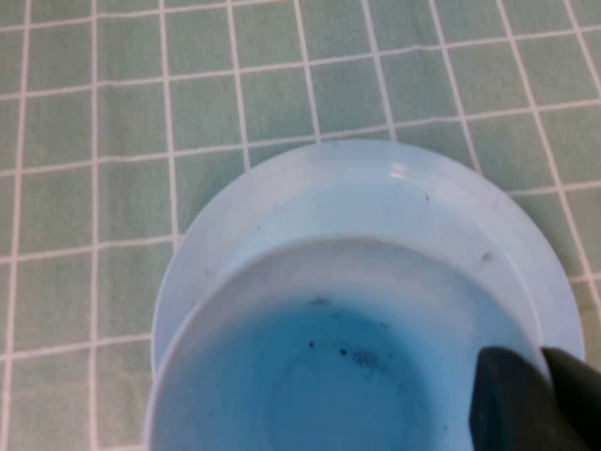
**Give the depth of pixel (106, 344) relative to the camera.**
~0.272 m

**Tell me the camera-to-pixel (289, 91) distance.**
~0.322 m

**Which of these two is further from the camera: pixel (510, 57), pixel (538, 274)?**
Pixel (510, 57)

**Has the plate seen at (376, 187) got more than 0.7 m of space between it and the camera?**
No

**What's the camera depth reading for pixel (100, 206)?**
~0.299 m

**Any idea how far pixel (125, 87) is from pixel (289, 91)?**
~0.094 m

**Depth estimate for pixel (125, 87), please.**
~0.325 m

